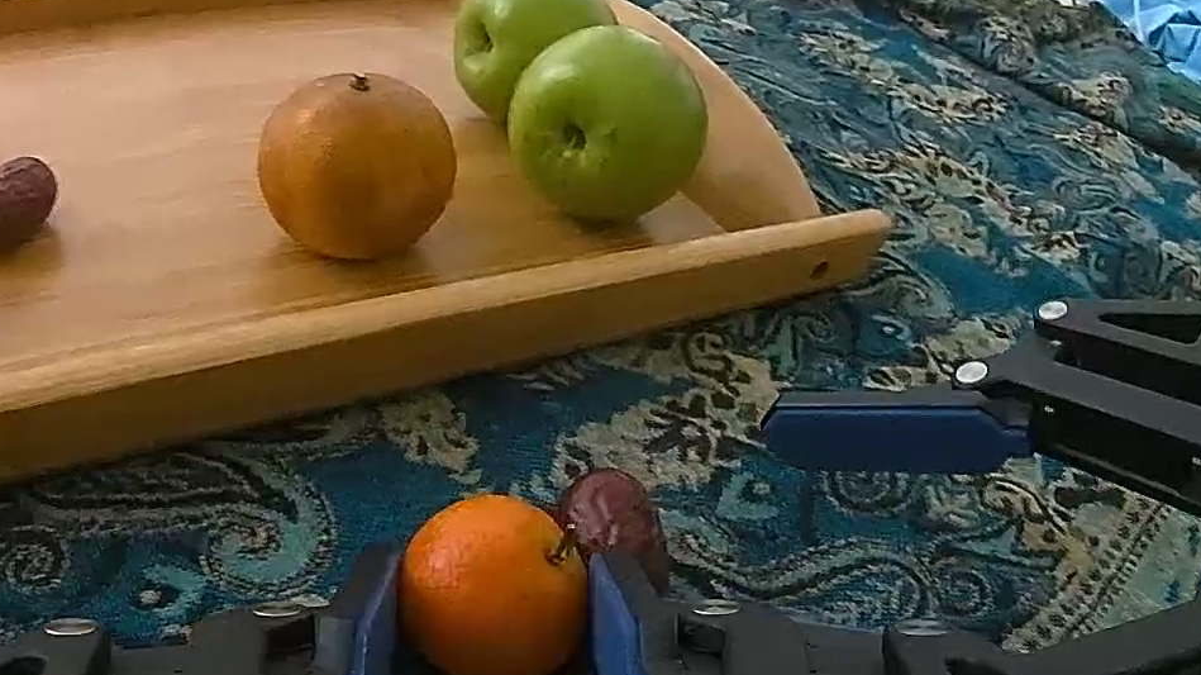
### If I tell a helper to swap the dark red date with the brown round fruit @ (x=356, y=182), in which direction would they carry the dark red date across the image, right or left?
left

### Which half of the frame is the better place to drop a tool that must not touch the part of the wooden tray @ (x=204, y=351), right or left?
right

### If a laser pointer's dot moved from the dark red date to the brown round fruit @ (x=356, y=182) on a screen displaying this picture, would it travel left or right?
left

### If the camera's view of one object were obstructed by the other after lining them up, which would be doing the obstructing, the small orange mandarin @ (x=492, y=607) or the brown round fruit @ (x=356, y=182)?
the small orange mandarin

